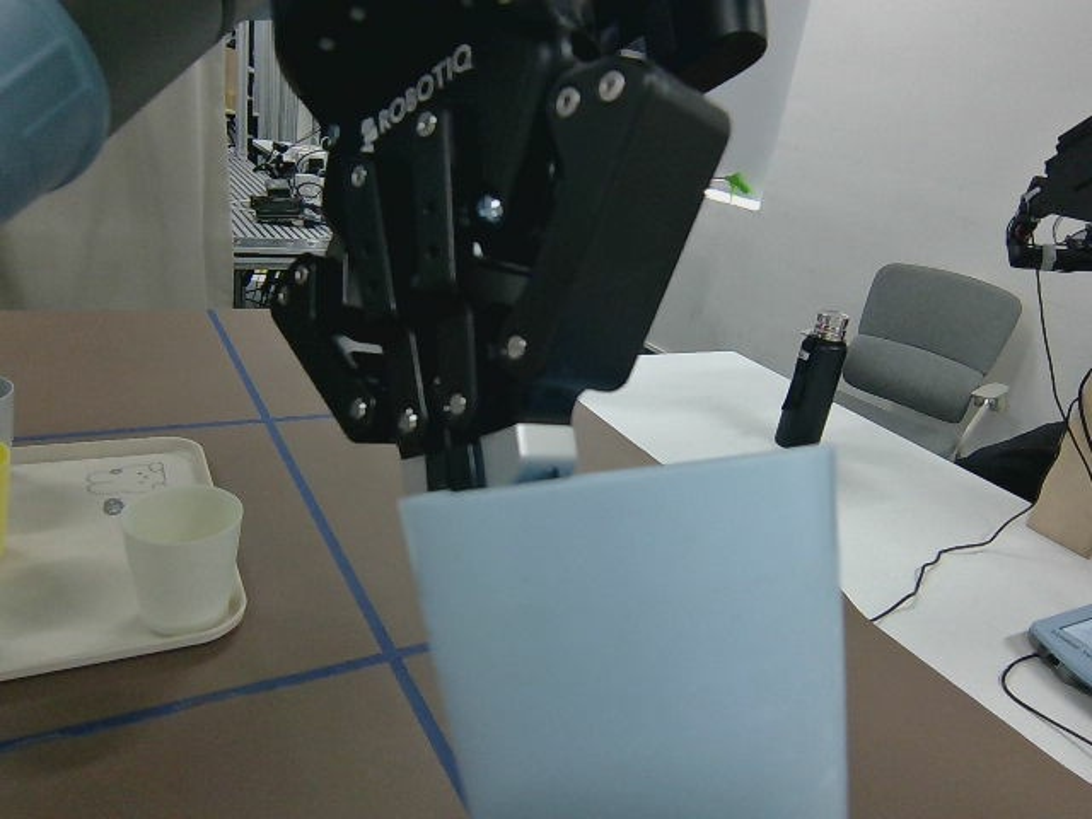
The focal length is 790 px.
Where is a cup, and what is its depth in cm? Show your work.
Pixel: (180, 529)
Endpoints: (180, 487), (180, 632)
Size in pixels = 632 - 487 = 145 px
True size ≈ 10.0 cm
Depth = focal length * true size / size in pixels = 790 * 10.0 / 145 = 54.5 cm
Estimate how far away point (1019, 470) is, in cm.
132.1
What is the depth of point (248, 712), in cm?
49.3
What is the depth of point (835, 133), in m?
2.851
